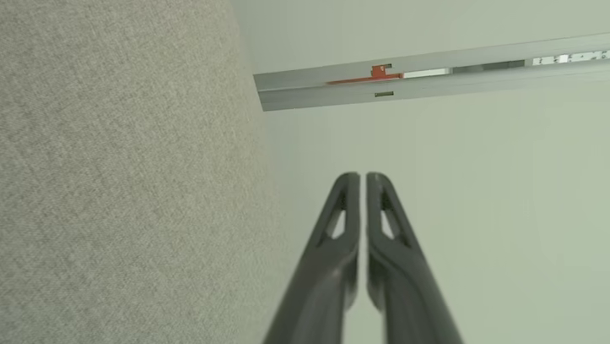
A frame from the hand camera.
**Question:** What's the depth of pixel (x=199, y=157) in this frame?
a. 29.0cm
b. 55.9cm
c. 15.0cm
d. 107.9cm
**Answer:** a

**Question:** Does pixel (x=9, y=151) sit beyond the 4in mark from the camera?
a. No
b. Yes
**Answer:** b

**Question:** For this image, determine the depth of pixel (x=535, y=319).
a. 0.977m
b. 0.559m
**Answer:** a

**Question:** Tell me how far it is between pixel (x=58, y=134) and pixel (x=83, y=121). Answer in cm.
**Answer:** 1.5cm

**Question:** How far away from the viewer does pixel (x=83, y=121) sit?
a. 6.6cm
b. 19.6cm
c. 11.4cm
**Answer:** b

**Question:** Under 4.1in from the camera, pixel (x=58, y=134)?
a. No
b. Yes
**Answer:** a

